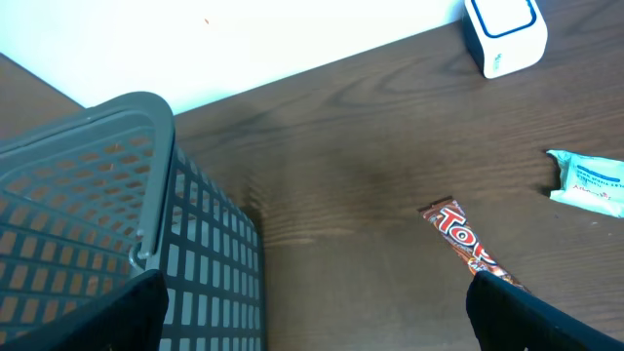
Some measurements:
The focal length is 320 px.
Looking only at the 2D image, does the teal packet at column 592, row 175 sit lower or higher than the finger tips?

higher

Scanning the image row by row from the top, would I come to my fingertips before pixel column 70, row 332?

yes

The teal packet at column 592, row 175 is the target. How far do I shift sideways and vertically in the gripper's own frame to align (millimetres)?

339 to the right, then 94 down

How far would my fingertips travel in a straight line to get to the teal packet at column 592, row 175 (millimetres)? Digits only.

445

